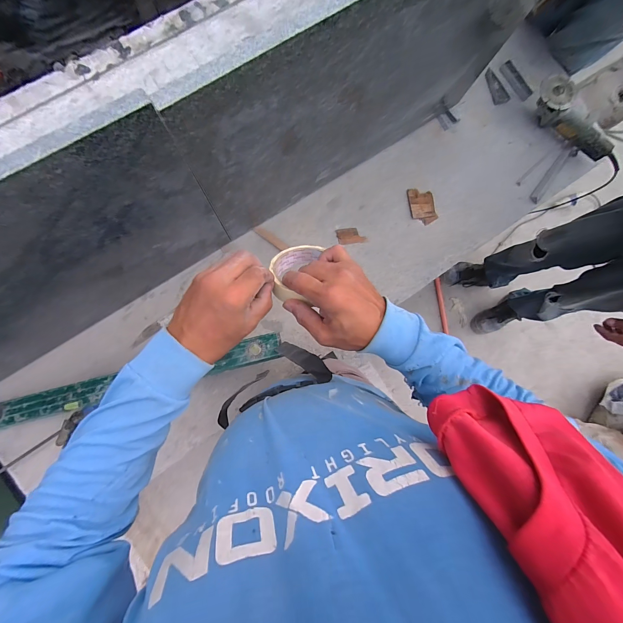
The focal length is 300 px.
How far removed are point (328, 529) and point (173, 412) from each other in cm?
17.3

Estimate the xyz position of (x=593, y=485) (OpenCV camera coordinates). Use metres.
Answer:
(0.156, 0.096, 0.165)

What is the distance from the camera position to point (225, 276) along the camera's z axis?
0.904 ft

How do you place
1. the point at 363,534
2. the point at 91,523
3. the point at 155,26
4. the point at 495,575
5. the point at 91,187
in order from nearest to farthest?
the point at 495,575
the point at 363,534
the point at 91,523
the point at 91,187
the point at 155,26

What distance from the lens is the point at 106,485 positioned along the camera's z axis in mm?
257

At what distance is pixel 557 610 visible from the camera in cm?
12.6

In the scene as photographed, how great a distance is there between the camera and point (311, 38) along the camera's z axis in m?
0.36

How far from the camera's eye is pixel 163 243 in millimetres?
610

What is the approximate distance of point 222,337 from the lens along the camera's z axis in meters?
0.28

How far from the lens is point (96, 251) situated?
48.1cm

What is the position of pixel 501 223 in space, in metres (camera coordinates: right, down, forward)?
(0.610, -0.283, 0.954)

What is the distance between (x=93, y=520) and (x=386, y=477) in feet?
0.81

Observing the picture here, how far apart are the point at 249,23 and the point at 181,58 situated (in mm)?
116

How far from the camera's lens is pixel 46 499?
248 millimetres

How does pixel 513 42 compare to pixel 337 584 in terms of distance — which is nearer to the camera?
pixel 337 584

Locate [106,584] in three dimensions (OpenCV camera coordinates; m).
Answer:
(-0.156, 0.208, 0.227)

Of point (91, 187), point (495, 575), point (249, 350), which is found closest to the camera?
point (495, 575)

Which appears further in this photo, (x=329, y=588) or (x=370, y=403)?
(x=370, y=403)

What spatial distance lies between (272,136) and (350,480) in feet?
1.68

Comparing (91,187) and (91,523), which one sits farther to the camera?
(91,187)

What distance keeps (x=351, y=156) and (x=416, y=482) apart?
0.76m

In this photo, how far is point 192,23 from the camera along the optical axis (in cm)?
43.2

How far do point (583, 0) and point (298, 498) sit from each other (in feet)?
4.70
